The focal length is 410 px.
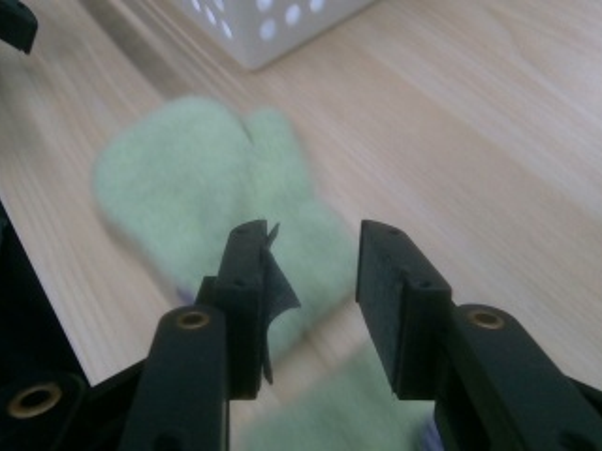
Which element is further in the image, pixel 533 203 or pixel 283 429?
pixel 533 203

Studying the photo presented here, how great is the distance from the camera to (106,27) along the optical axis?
237 millimetres

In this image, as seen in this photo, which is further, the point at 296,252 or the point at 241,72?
the point at 241,72

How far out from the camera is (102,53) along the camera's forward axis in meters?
0.227

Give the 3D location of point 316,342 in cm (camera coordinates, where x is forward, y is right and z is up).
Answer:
(14.9, 0.6, -4.3)

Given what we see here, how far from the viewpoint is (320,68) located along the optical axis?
212mm

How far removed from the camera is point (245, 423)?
5.40 inches

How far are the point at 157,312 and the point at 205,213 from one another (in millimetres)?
44

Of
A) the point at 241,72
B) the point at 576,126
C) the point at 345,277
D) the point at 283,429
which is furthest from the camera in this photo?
the point at 241,72

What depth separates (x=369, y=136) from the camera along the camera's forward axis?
0.191m

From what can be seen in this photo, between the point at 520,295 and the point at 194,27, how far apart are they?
21.4 cm

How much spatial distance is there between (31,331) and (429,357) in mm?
250

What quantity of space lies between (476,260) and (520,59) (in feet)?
0.376

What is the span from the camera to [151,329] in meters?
0.153

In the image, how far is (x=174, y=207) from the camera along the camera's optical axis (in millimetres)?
151

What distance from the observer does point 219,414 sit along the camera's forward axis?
0.160 ft

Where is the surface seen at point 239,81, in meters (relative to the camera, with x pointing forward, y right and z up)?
(0.211, -0.032, 0.075)
